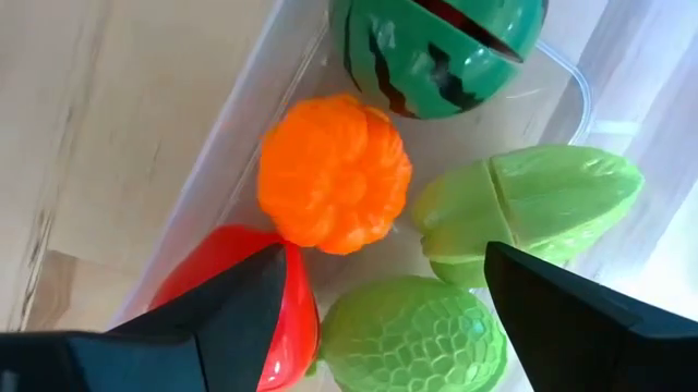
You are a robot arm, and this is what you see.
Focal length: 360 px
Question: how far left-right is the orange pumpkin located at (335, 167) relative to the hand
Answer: left by 0.6in

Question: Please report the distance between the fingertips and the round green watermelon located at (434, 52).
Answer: ~2.4in

